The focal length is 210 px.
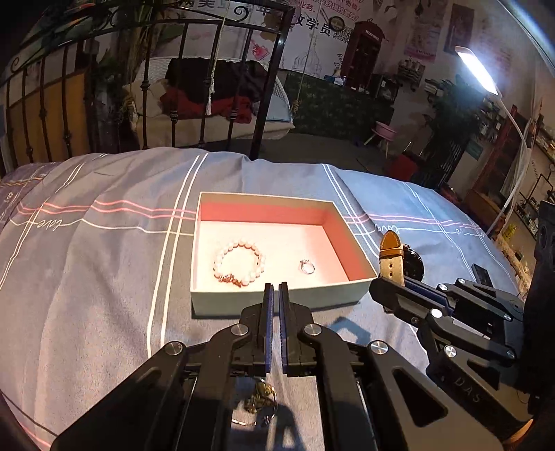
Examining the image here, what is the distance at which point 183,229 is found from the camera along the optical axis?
26.9cm

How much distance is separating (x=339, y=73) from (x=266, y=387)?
3.217 meters

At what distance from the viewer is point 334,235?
0.313 m

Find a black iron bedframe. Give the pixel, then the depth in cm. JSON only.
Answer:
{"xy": [264, 104], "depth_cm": 72.3}

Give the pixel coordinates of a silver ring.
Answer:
[308,267]

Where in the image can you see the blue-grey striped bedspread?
(87,278)

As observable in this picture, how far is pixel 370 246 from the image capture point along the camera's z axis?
1.098 ft

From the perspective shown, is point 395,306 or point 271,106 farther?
point 271,106

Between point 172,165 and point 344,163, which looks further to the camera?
point 344,163

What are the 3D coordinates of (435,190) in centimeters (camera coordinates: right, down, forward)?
(190.0, -52.2, 200.7)

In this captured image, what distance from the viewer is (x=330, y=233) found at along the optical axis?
322 millimetres

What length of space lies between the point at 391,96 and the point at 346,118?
41.57 inches

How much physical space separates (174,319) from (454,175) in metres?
3.104

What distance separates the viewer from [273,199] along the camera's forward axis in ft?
0.965

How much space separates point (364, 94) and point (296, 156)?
1.612m

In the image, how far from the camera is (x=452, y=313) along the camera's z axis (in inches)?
3.60

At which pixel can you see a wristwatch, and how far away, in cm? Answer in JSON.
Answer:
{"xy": [392, 257], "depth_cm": 12.8}

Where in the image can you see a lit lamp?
(477, 71)

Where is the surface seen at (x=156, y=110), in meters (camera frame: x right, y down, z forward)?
(-0.767, -0.782, 1.026)

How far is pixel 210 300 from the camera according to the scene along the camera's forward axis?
0.569 ft

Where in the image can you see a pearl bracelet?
(239, 264)

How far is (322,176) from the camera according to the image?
0.466 meters

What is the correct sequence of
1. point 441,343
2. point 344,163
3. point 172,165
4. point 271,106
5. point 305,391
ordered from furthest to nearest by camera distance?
point 344,163 → point 271,106 → point 172,165 → point 305,391 → point 441,343
